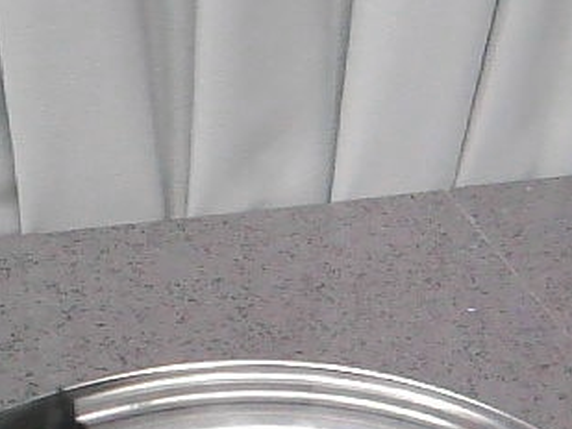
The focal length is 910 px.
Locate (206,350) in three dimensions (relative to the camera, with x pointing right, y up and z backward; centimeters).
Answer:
(-4.0, -6.9, -46.5)

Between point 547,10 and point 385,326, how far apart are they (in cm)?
23.2

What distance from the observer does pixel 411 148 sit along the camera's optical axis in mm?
597

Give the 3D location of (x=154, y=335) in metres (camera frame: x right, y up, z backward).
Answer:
(-0.067, -0.062, -0.472)

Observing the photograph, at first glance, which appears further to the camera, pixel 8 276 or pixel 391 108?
pixel 391 108

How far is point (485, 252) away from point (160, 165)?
205 millimetres

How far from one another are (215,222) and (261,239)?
0.032 m

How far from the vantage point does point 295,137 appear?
1.873 feet

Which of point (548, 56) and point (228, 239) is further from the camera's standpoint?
point (548, 56)

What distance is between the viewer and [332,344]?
47.5 centimetres

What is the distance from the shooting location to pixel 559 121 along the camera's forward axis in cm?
62.8

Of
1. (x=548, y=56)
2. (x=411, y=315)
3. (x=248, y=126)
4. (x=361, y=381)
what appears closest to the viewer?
(x=361, y=381)

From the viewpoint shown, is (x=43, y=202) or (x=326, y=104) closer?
(x=43, y=202)

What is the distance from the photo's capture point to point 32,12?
463 mm

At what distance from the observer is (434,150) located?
1.978ft

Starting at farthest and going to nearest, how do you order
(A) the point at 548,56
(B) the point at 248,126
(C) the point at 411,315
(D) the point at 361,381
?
(A) the point at 548,56 > (B) the point at 248,126 > (C) the point at 411,315 > (D) the point at 361,381

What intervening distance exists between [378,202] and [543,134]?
0.133m

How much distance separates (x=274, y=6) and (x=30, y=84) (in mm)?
135

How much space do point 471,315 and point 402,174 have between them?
0.135m

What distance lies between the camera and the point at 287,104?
0.554m

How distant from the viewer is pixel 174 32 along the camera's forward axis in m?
0.504

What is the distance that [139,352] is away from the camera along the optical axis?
0.462 meters

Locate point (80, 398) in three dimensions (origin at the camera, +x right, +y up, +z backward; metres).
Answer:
(-0.054, -0.049, -0.244)
